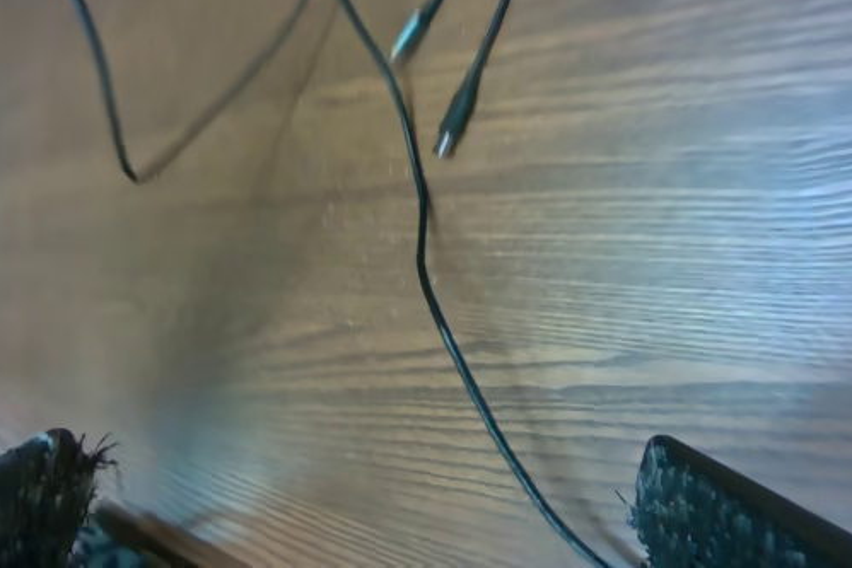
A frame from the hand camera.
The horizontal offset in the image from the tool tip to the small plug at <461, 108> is five centimetres right.
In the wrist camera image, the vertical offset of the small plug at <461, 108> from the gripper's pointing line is two centimetres up.
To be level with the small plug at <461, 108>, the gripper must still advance twenty-five centimetres.
